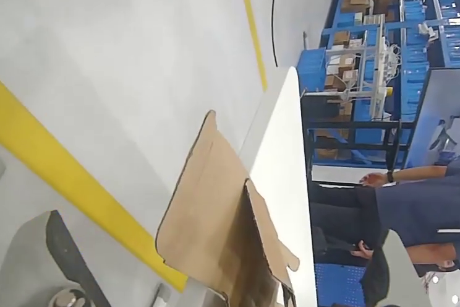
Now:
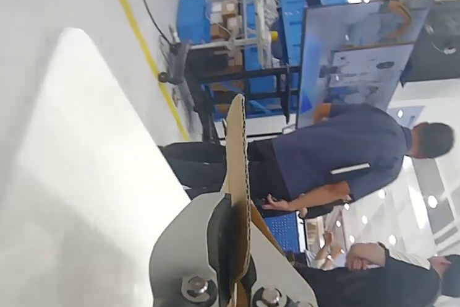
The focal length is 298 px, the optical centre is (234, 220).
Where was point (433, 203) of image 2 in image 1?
out of view
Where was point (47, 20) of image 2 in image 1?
[198, 57]
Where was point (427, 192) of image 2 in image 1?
out of view
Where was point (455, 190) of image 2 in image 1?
out of view
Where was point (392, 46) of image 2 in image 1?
out of view
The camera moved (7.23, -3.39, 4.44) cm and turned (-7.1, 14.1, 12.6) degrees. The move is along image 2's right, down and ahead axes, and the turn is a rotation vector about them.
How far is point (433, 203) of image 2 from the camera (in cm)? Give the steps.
Same point in image 1: out of view, so can't triangulate
Depth by eye ~ 463.9 cm
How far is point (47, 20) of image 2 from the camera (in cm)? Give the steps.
Same point in image 1: (198, 57)
Lens distortion: too large to triangulate
Depth by eye ~ 101.3 cm
